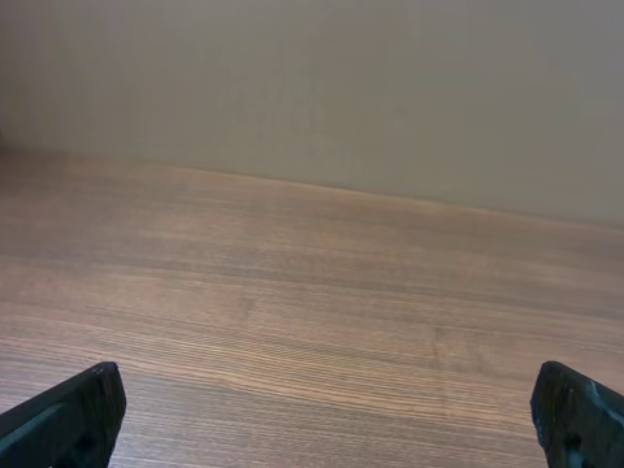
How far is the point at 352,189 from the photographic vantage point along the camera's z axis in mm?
637

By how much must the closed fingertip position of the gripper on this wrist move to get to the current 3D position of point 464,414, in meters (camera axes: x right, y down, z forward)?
(0.107, 0.096, 0.202)

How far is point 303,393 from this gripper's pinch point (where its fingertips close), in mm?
223

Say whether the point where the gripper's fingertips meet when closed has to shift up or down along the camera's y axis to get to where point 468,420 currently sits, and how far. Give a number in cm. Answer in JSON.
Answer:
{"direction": "down", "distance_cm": 9.9}

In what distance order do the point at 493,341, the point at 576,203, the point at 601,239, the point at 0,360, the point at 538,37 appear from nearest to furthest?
the point at 0,360 → the point at 493,341 → the point at 538,37 → the point at 601,239 → the point at 576,203

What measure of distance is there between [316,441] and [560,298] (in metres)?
0.315

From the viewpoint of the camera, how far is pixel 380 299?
0.408 m

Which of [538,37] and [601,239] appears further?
[601,239]

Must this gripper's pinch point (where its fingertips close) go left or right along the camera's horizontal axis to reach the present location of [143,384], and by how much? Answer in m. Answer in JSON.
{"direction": "left", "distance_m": 0.122}

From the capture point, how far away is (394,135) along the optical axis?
59.0cm

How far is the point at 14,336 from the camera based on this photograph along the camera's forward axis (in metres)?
0.329

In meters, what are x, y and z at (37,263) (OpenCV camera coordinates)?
(-0.262, 0.028, 0.412)

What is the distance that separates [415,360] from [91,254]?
0.331 meters

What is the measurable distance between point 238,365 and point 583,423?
0.901 ft

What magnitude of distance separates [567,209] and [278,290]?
1.531ft

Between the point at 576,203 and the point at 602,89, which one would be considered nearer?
the point at 602,89

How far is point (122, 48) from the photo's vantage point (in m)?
0.586

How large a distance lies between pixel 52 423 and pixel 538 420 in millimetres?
97

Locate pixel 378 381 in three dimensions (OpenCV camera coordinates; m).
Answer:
(0.051, 0.112, 0.318)

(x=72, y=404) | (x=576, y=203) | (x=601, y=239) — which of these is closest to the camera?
(x=72, y=404)

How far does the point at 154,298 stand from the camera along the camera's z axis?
38.1 centimetres

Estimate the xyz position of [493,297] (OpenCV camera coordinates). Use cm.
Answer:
(18.8, 6.5, 42.5)

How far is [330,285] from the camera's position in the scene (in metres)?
0.420

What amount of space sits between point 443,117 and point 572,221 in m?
0.255

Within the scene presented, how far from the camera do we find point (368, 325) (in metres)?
0.372

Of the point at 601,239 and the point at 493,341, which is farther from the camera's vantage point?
the point at 601,239

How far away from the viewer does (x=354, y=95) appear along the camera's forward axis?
57.1 cm
